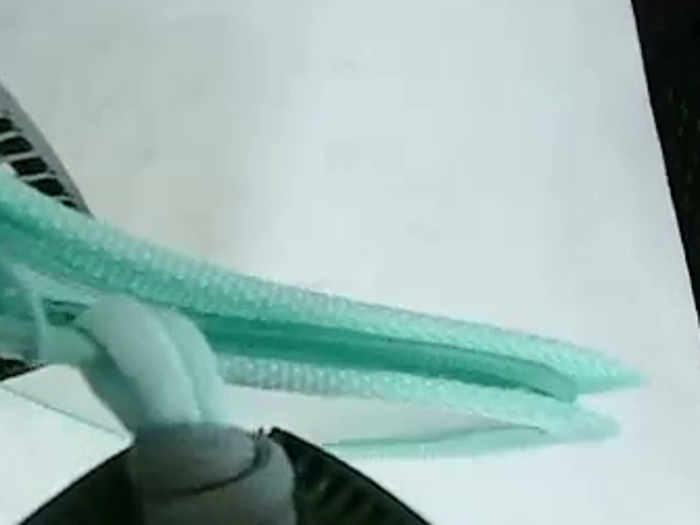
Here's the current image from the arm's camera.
> Could you estimate how far point column 251, row 40 is from the camera in cm?
Around 37.3 cm.
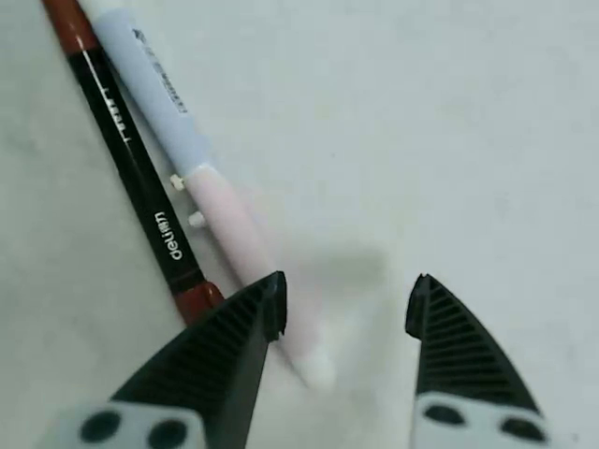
> Could you estimate how far the pale blue-and-pink pen near column 193, row 164 is from the camera in cm?
Around 14.5 cm.
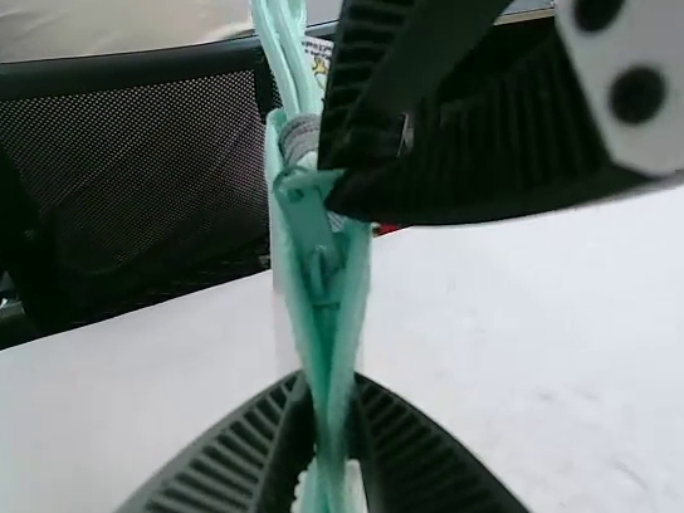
> Could you estimate how far point column 59, row 375 is from the camera in cm?
Around 38.6 cm.
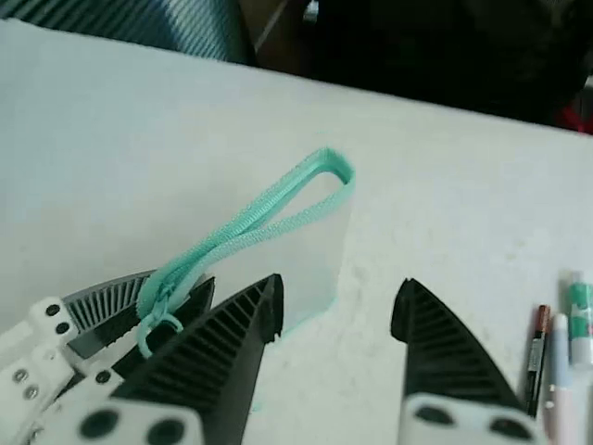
> Could you estimate how far point column 452, row 124 is from the camera in cm?
Around 46.6 cm.
